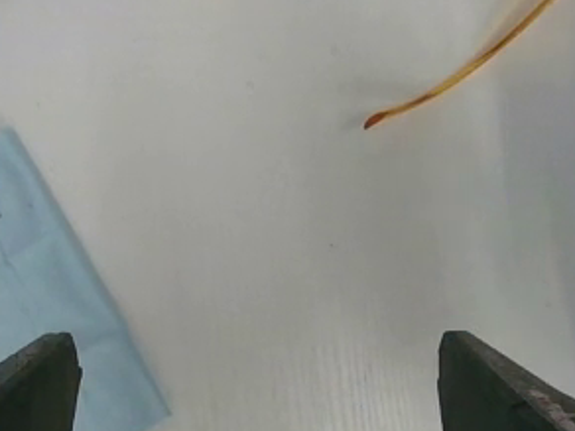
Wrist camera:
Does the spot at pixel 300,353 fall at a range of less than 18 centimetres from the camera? No.
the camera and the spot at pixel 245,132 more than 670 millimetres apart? No.
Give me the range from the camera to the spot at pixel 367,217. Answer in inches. Around 13.7 inches.
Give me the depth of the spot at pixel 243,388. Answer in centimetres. 32.4 centimetres or so.
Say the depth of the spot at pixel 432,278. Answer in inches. Around 13.7 inches.
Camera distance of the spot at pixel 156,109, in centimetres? 33.7 centimetres from the camera.
